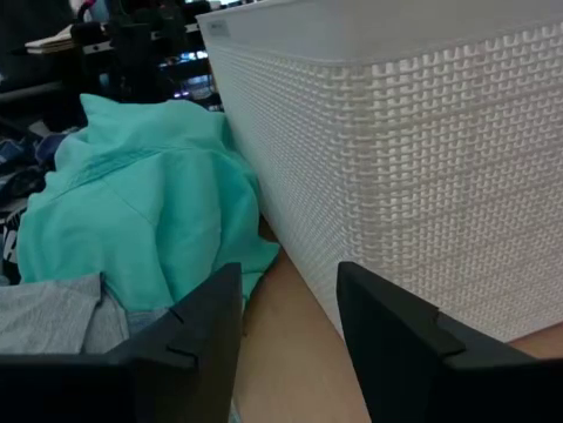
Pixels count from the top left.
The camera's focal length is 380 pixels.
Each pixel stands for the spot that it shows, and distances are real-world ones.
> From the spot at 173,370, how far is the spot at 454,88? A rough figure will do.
15 cm.
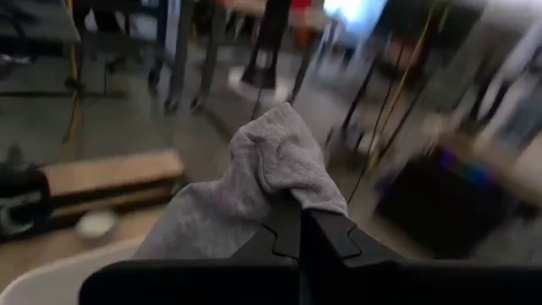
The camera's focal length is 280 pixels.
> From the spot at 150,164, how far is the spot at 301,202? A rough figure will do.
67 cm.
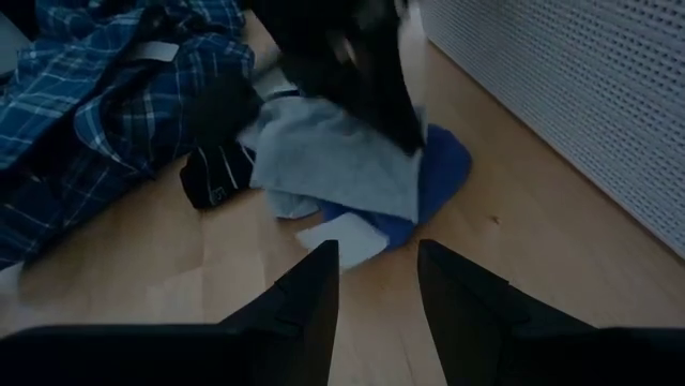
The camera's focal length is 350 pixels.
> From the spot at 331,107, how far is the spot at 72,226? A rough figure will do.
24 cm.
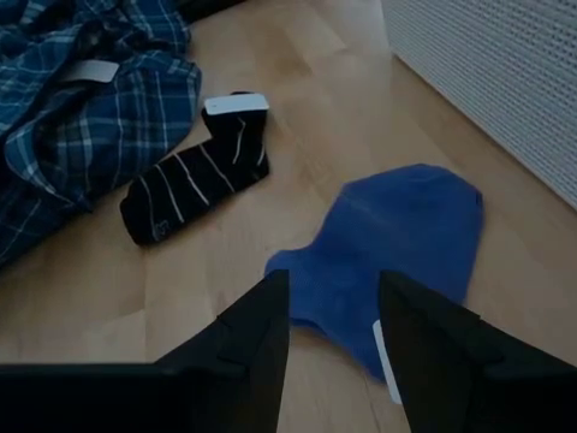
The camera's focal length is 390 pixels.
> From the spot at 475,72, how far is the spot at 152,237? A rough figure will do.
24 cm.
